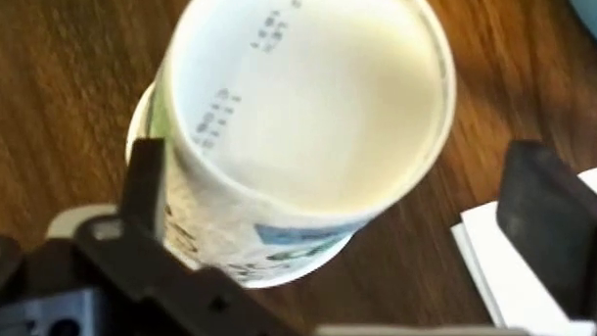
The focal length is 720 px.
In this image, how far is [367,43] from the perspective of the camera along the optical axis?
152 mm

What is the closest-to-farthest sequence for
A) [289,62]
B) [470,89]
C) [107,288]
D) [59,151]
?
1. [107,288]
2. [289,62]
3. [59,151]
4. [470,89]

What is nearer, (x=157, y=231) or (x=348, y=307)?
(x=157, y=231)

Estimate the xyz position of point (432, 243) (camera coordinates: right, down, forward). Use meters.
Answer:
(0.046, 0.026, 0.267)

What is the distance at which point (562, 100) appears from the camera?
285 millimetres

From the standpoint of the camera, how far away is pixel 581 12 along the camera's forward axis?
279 mm

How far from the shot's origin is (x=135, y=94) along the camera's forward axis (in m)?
0.254

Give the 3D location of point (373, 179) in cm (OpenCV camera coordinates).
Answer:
(1.5, 0.2, 14.9)

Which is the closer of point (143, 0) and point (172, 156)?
point (172, 156)

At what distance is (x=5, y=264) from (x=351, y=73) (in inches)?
3.12

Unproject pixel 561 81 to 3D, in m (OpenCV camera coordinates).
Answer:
(0.098, -0.033, 0.286)

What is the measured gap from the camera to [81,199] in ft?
0.806

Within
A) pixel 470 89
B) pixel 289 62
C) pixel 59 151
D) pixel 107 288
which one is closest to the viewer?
pixel 107 288

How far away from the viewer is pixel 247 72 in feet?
0.483

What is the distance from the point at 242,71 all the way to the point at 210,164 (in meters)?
0.021

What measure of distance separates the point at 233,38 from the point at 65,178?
0.124m

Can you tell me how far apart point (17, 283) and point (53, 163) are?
0.149 m

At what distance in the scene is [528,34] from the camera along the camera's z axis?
286mm

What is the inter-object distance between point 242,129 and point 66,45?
0.134 m

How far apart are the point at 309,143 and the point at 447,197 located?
0.437 ft

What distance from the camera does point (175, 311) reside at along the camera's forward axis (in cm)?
9.2

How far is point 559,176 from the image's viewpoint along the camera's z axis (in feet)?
0.491

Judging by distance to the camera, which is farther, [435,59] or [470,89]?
[470,89]
